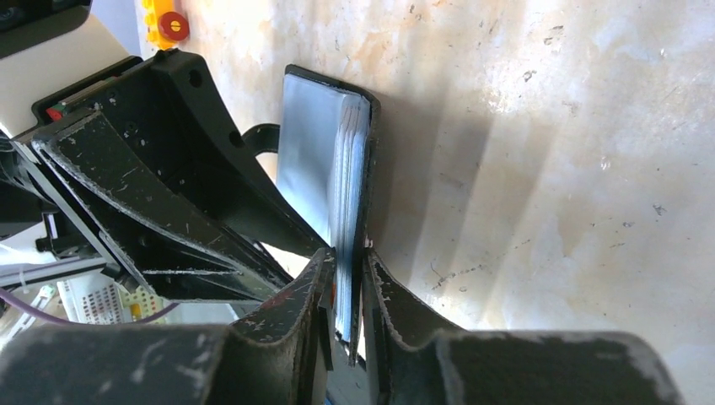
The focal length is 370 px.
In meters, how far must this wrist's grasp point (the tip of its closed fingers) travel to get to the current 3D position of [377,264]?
0.03

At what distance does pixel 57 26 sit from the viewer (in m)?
0.14

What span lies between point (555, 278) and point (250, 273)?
0.12m

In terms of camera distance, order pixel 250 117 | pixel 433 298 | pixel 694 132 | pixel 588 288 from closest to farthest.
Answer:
pixel 694 132 < pixel 588 288 < pixel 433 298 < pixel 250 117

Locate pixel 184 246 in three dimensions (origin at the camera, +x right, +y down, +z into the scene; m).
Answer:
(-0.082, 0.020, 0.171)

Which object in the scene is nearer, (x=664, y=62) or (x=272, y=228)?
(x=664, y=62)

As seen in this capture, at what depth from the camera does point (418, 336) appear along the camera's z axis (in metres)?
0.07

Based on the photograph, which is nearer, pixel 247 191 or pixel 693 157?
pixel 693 157

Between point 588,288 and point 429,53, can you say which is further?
point 429,53

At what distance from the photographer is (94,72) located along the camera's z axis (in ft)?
0.49

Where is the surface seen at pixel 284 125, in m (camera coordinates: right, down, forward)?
(-0.047, -0.052, 0.236)

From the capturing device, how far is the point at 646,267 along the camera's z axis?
0.10 meters

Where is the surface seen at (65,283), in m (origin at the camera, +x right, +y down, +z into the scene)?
(-0.624, 0.166, 0.769)

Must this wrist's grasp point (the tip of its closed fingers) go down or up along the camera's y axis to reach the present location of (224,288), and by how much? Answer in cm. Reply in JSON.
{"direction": "down", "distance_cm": 2.2}

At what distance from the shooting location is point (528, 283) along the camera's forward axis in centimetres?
13.4

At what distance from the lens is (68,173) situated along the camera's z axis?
131mm

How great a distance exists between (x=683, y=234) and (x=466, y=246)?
7.1 centimetres

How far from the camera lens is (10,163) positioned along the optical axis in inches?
6.95

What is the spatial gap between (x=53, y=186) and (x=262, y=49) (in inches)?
6.44

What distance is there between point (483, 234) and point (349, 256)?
5.4 cm

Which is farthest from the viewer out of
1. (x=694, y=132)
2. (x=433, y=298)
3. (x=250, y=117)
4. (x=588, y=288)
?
(x=250, y=117)

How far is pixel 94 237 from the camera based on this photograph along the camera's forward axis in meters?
0.17

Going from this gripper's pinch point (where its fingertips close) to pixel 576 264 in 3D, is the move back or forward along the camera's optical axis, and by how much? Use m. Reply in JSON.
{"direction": "back", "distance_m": 0.029}

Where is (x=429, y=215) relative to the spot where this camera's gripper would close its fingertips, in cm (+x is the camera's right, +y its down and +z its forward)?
(3.7, -1.6, 1.7)

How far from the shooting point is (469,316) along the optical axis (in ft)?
0.52

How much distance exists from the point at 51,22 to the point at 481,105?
163 mm
